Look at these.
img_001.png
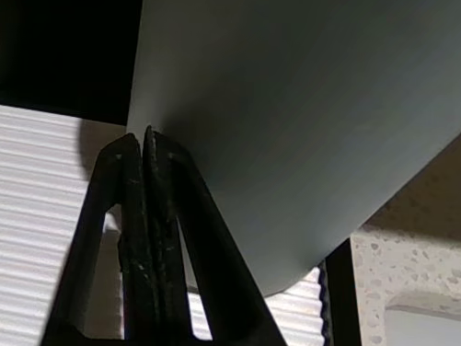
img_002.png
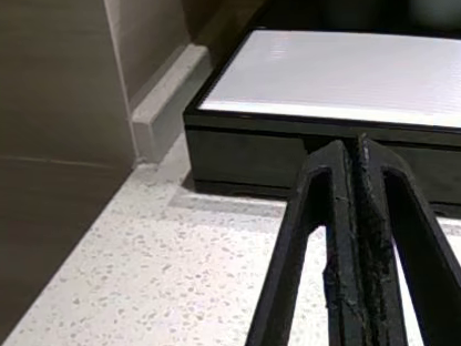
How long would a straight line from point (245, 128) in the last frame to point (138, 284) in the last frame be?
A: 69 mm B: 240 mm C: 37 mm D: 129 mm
D: 129 mm
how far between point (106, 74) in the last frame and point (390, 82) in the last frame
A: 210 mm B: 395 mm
A: 210 mm
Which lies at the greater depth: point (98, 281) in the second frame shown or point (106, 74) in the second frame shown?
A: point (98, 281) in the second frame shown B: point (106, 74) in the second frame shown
B: point (106, 74) in the second frame shown
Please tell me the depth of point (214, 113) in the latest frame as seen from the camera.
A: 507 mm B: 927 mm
A: 507 mm
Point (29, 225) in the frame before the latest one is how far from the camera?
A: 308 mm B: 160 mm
B: 160 mm
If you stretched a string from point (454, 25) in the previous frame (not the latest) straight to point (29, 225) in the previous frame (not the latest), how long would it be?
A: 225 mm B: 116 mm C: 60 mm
B: 116 mm
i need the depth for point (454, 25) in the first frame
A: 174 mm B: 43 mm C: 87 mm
C: 87 mm
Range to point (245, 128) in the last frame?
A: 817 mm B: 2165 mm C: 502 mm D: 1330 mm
C: 502 mm
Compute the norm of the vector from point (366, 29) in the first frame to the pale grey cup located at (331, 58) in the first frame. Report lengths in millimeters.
7 mm.
